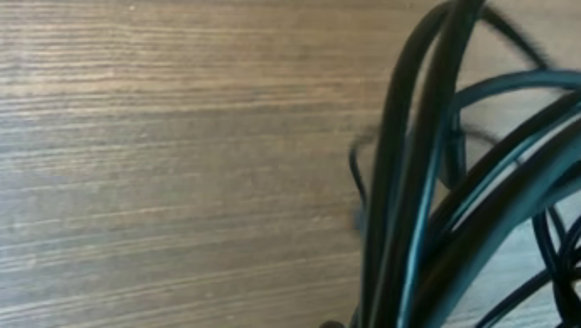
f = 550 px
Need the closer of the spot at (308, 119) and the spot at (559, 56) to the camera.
the spot at (308, 119)
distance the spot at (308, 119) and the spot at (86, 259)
Approximately 123mm.
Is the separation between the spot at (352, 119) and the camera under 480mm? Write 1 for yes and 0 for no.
1
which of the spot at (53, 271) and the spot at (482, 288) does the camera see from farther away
The spot at (482, 288), it's more distant.
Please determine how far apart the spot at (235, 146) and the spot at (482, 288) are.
I'd say 164mm.
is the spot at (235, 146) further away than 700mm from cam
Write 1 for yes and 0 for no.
0
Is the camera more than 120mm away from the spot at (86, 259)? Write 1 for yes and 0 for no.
1
